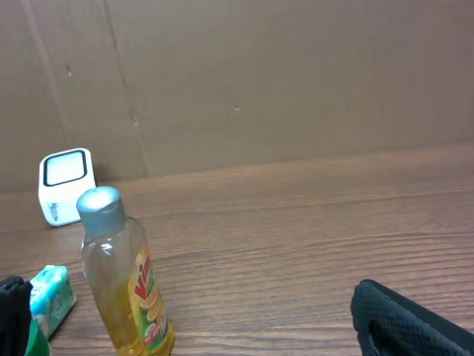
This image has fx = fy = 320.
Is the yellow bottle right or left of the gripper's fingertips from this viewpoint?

left

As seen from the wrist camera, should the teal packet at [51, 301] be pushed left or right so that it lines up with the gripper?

right

